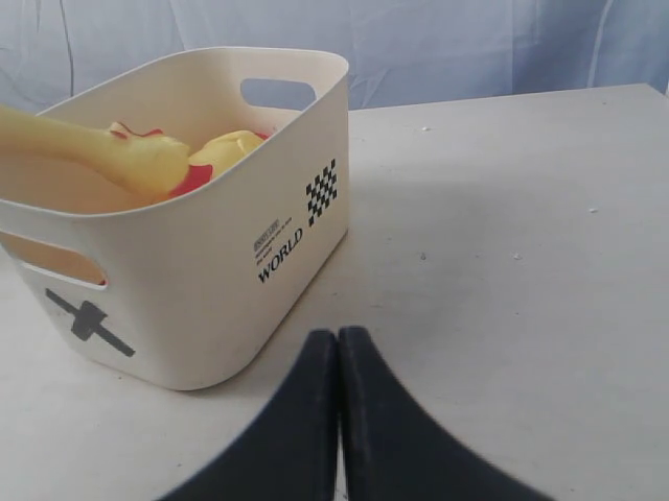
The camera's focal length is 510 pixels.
Is the distance from the camera to the point at (308, 149) smaller than the distance from the camera to the point at (51, 238)? Return JSON.
=> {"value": false}
Quick one: depth of the point at (45, 307)? [cm] Return JSON.
=> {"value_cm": 31.2}
For this image, determine the depth of the point at (616, 129). [cm] Return JSON.
=> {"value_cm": 56.0}
